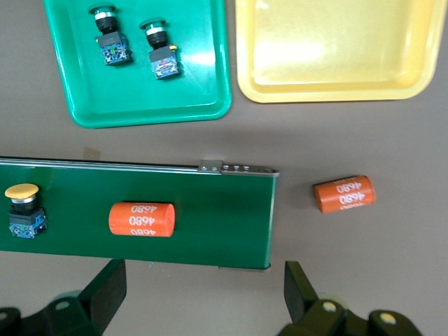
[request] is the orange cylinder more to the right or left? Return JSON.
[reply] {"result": "left"}
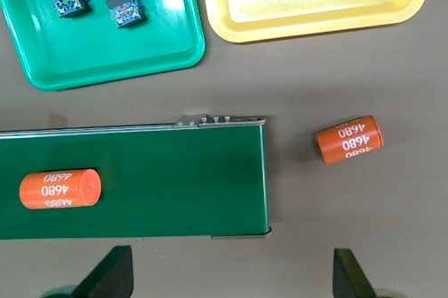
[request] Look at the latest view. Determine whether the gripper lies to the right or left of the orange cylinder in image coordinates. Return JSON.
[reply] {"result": "right"}
